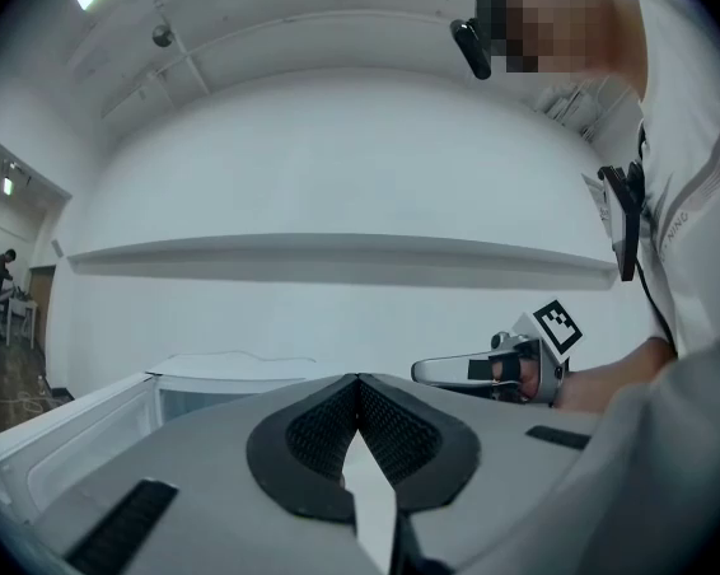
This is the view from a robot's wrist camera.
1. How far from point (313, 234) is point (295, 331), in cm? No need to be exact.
around 40 centimetres
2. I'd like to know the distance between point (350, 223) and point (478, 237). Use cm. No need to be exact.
around 52 centimetres
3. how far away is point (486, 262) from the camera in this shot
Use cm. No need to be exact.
around 84 centimetres
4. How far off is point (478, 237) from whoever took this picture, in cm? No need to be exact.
around 70 centimetres
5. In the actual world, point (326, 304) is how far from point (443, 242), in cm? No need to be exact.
around 55 centimetres
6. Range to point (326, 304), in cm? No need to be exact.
around 79 centimetres
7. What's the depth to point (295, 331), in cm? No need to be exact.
around 77 centimetres
